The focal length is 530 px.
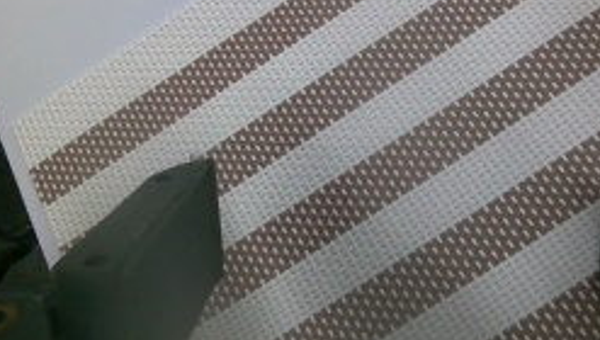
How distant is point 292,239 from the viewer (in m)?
0.12

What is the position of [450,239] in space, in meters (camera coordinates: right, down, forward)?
(0.032, 0.015, 0.109)

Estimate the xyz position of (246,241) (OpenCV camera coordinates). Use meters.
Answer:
(-0.012, 0.016, 0.122)

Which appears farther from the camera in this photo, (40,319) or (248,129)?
(248,129)

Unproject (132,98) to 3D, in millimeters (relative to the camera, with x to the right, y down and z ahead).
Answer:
(-42, -18, 139)

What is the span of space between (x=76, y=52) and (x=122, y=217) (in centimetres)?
8.5

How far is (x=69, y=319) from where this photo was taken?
6.9 centimetres

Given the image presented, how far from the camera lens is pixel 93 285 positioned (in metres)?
0.07

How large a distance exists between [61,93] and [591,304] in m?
0.14

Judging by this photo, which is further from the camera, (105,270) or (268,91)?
(268,91)

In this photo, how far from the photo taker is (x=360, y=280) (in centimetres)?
11.3

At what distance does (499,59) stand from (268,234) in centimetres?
6.5

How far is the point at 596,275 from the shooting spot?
99mm

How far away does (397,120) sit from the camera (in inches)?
4.64

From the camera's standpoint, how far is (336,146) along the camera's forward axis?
0.396ft

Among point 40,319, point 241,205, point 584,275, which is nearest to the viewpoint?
point 40,319

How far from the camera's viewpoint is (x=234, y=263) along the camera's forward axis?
12.2 centimetres

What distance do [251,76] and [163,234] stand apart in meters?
0.06

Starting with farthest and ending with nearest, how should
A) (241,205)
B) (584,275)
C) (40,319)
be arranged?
(241,205) → (584,275) → (40,319)

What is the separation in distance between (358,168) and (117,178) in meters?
0.06

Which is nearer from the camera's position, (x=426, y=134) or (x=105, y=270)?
(x=105, y=270)

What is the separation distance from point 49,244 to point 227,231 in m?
0.05

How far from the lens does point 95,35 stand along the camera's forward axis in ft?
0.48
